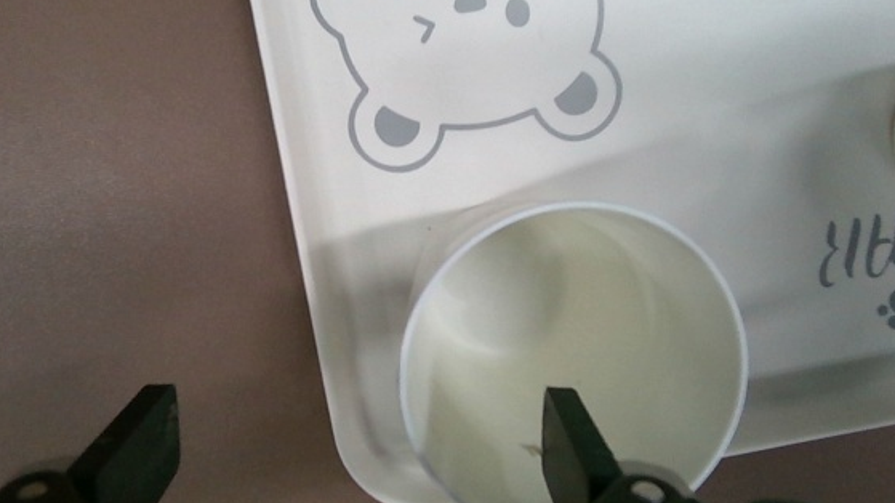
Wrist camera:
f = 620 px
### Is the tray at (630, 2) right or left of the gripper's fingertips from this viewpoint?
right

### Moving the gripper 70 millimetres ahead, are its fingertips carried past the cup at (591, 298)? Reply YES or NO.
YES

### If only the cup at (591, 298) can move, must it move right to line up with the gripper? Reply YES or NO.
NO

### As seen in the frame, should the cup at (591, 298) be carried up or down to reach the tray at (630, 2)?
up

